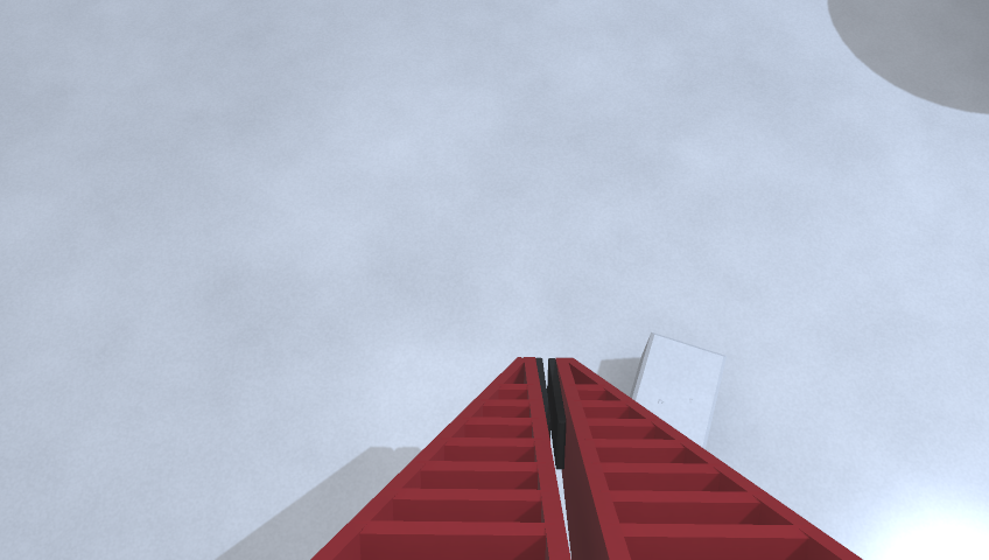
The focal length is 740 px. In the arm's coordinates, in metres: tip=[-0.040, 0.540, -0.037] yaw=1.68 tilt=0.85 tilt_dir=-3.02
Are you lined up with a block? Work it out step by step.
Block: at (679, 384)
Going straight down, the gripper lands at: (535, 443)
Offset right in the image ≈ 0.032 m
Offset up in the image ≈ 0.010 m
Image right, in the arm's axes = (cos(yaw), sin(yaw)) = (cos(1.68), sin(1.68)) = (-0.109, 0.994)
Image up, in the arm's axes = (-sin(yaw), cos(yaw)) = (-0.994, -0.109)
Move = offset right × image right + offset up × image up = 0.032 × (-0.109, 0.994) + 0.010 × (-0.994, -0.109) = (-0.013, 0.031) m
New position = tip + move = (-0.040, 0.540) + (-0.013, 0.031) = (-0.053, 0.571) m
Distance to move = √((-0.013)² + 0.031²) = 0.034 m
Lined up (within 0.02 m)? 0.034 ≥ 0.02, so no
